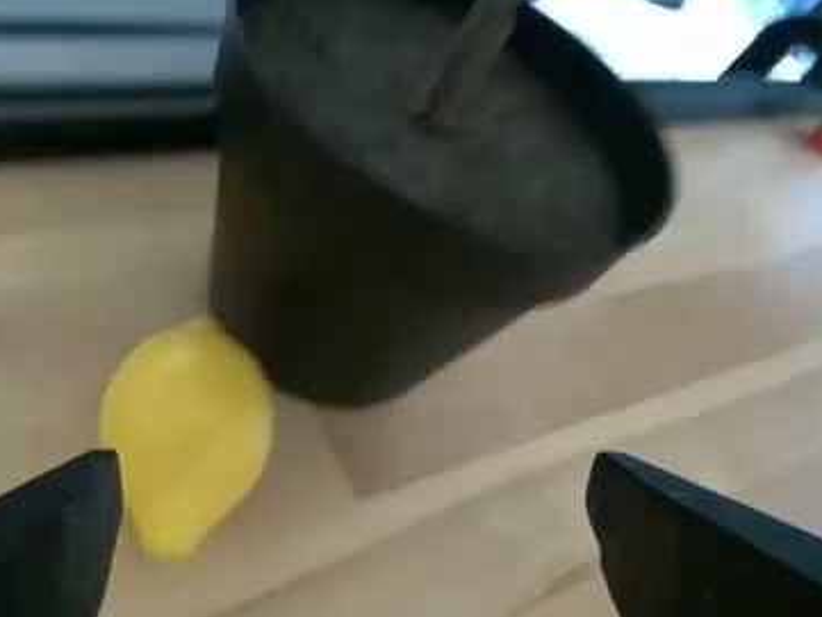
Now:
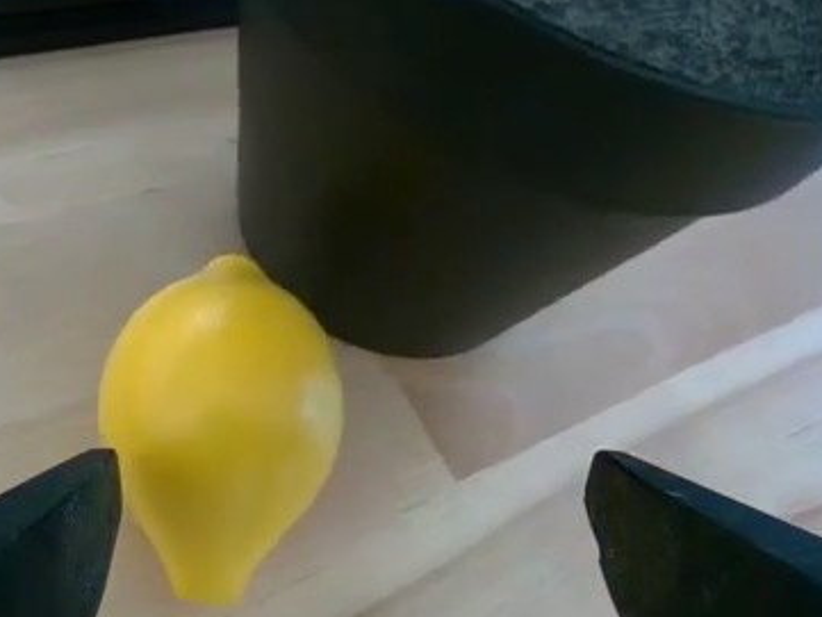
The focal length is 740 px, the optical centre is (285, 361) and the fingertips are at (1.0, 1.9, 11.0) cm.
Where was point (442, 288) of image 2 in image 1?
[352, 351]
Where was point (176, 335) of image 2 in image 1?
[158, 371]
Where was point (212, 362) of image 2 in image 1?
[182, 392]
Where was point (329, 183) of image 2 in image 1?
[273, 273]
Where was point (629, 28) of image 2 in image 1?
[472, 190]
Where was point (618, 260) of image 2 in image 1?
[472, 341]
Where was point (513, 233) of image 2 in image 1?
[396, 315]
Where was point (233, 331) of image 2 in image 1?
[198, 371]
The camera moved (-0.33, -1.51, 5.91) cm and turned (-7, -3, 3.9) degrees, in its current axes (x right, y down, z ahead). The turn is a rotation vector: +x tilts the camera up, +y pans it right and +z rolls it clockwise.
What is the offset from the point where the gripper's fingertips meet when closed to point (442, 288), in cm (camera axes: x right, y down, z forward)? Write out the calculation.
Same point in image 1: (352, 351)
Lens distortion: small
Corrected for the turn = (352, 351) rotated by (7, 3, -3.9) degrees = (388, 254)
Parallax in x = 388 - 442 = -54 px
Pixels from centre = 388 - 285 = 103 px
Depth = (focal length · move right - pixels from centre · move ahead) / parallax = (740 · (-0.33) - 103 · 5.91) / (-54) = (-244.2 - 608.73) / (-54) = -852.93 / (-54) = 15.8 cm
Right of the camera = (x - centre x) · depth / focal length = (442 - 285) · 15.8 / 740 = 3.4 cm
Down from the camera = (y - centre y) · depth / focal length = (288 - 361) · 15.8 / 740 = -1.6 cm
From the fingertips = (right, down, depth) - fingertips = (3.4, -1.6, 15.8) - (1.0, 1.9, 11.0) = (2.4, -3.5, 4.8) cm
Would closing now pinch that exact spot? no
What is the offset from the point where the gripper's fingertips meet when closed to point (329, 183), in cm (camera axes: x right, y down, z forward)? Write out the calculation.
Same point in image 1: (273, 273)
Lens distortion: small
Corrected for the turn = (273, 273) rotated by (7, 3, -3.9) degrees = (303, 179)
Parallax in x = 303 - 329 = -26 px
Pixels from centre = 303 - 285 = 18 px
Depth = (focal length · move right - pixels from centre · move ahead) / parallax = (740 · (-0.33) - 18 · 5.91) / (-26) = (-244.2 - 106.38) / (-26) = -350.58 / (-26) = 13.5 cm
Right of the camera = (x - centre x) · depth / focal length = (329 - 285) · 13.5 / 740 = 0.8 cm
Down from the camera = (y - centre y) · depth / focal length = (183 - 361) · 13.5 / 740 = -3.2 cm
From the fingertips = (right, down, depth) - fingertips = (0.8, -3.2, 13.5) - (1.0, 1.9, 11.0) = (-0.2, -5.1, 2.5) cm
Would closing now pinch that exact spot? no
